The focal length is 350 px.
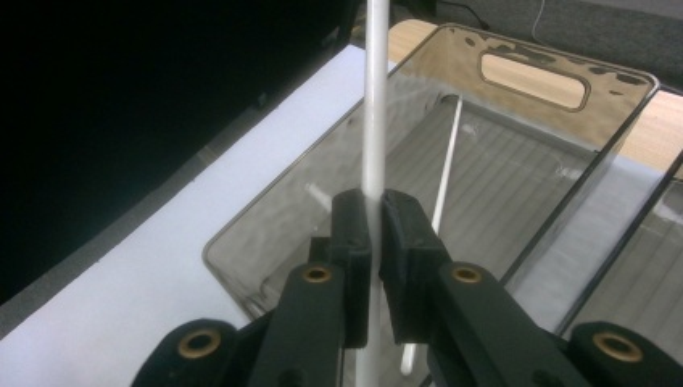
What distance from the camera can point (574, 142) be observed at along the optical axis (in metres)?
0.276

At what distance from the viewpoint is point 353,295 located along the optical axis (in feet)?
0.238

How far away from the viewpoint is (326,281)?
2.60 inches

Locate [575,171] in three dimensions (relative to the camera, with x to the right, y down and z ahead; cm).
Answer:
(17.8, -1.7, 26.4)

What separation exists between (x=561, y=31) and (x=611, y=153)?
1416 millimetres

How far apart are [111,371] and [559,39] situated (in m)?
1.593

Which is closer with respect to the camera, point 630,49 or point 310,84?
point 310,84

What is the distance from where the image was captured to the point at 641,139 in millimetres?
263

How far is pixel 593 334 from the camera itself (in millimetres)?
55

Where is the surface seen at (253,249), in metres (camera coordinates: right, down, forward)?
(-0.065, 0.041, 0.262)

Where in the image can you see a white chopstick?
(376, 97)

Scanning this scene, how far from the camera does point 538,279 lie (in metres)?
0.232

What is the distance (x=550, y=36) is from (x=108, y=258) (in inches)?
61.25

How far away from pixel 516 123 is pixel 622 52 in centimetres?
126.8

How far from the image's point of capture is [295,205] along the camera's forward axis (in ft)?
0.894

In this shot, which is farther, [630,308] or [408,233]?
[630,308]

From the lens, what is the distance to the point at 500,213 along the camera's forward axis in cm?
26.3

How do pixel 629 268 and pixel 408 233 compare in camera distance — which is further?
pixel 629 268
